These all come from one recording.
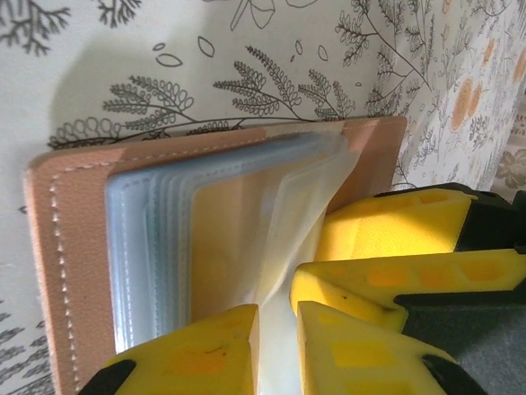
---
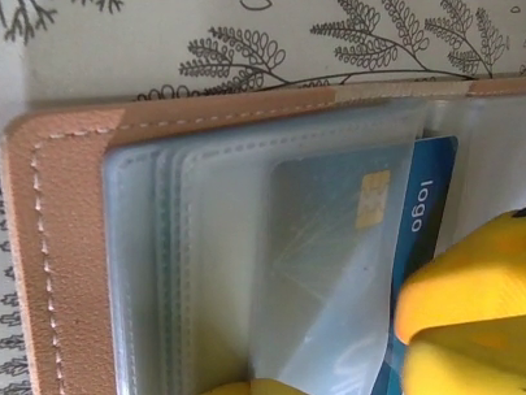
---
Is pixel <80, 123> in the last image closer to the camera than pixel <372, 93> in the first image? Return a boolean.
True
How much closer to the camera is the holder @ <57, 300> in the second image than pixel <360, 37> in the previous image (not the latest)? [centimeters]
5.5 cm
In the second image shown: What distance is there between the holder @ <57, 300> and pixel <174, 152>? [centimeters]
2.7 cm
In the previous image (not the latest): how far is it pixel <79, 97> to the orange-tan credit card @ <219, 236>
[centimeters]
4.5 cm
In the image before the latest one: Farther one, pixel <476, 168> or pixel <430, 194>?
Pixel <476, 168>
